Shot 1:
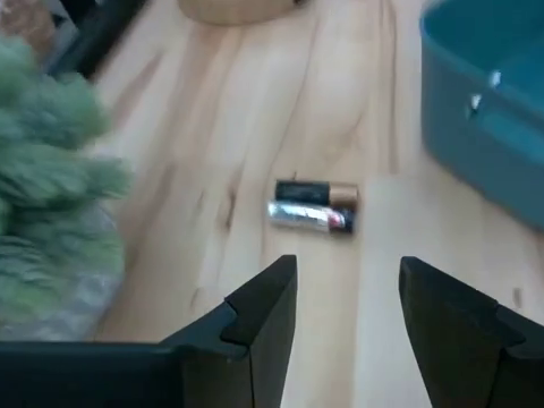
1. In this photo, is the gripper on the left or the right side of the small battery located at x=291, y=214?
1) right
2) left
1
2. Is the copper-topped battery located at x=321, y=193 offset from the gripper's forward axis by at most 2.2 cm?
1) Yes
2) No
1
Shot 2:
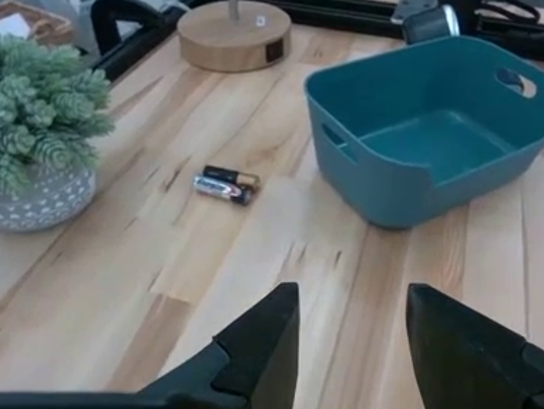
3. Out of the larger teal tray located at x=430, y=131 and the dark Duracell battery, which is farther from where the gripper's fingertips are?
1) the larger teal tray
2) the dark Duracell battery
1
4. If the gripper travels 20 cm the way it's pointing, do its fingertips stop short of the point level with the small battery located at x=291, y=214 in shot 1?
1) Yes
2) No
2
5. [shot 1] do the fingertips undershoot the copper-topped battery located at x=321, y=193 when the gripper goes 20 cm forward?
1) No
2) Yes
1
